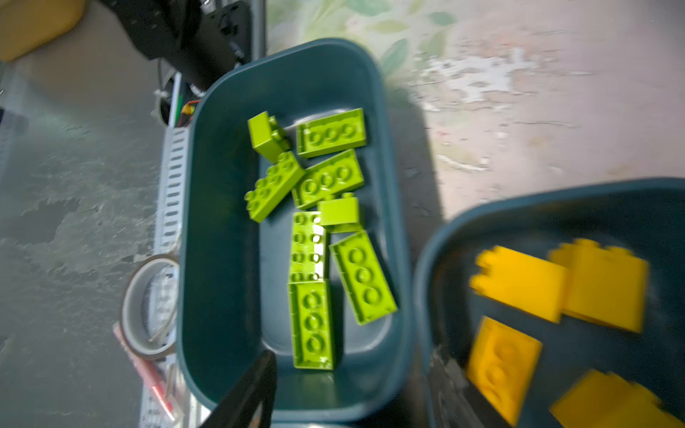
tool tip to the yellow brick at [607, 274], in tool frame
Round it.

You'd move 15 cm right, 0 cm up and 5 cm forward.

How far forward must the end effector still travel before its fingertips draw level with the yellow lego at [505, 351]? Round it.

5 cm more.

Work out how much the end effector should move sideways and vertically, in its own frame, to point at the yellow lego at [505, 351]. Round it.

Aligning the claw with the yellow lego at [505, 351] in the tool frame takes 11 cm right and 6 cm down.

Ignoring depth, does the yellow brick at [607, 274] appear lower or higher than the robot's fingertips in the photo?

In the photo, the yellow brick at [607, 274] appears higher than the robot's fingertips.

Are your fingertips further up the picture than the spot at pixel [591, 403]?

Yes.

